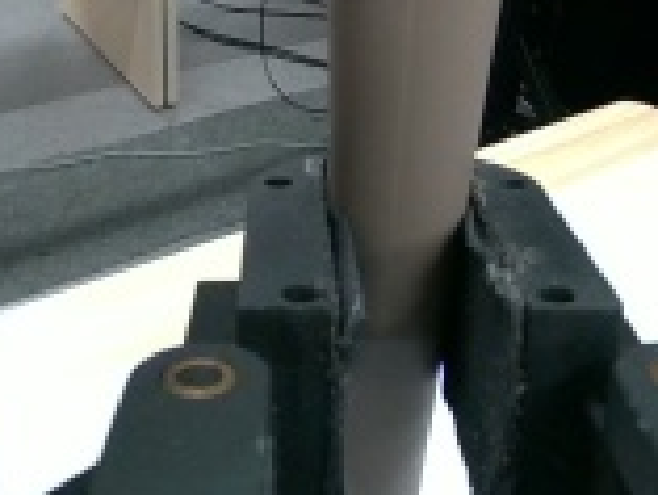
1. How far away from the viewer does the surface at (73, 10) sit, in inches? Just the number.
86.0
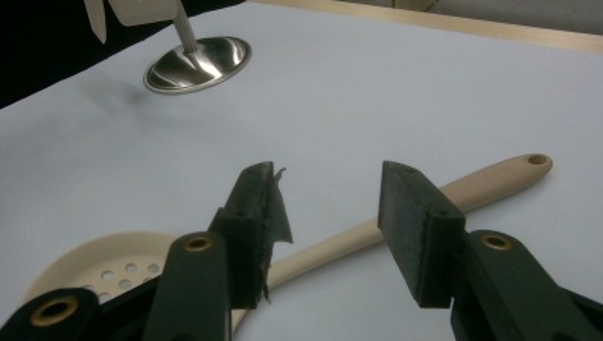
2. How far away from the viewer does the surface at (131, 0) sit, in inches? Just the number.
13.6
